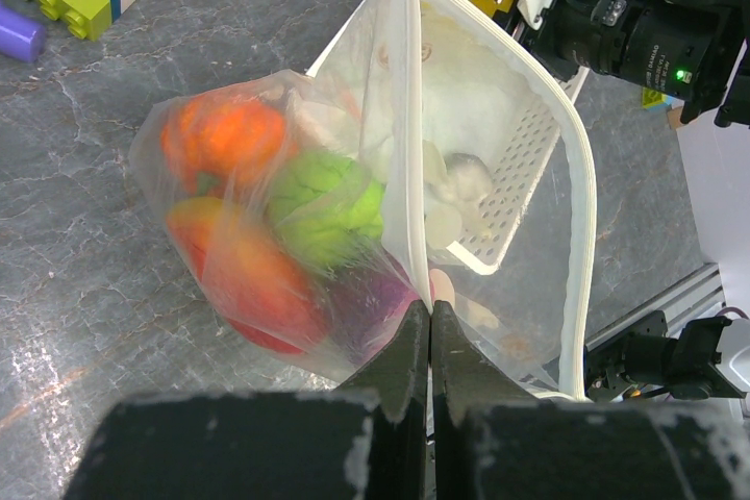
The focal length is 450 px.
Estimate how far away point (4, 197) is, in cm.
27.1
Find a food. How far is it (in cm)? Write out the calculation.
Location: (253, 281)
Edges: (182, 201), (309, 346)
Size in pixels = sqrt((309 - 182)**2 + (346 - 201)**2) = 193 px
True size ~ 11.2 cm
Distance from the camera = focal length * true size / size in pixels = 450 * 11.2 / 193 = 26.1 cm
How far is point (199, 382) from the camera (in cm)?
32.3
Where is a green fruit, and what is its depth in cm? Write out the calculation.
Location: (324, 200)
Edges: (286, 247), (364, 170)
Size in pixels = sqrt((364 - 286)**2 + (247 - 170)**2) = 110 px
True size ~ 6.1 cm
Distance from the camera = focal length * true size / size in pixels = 450 * 6.1 / 110 = 25.0 cm
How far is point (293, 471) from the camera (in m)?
0.03
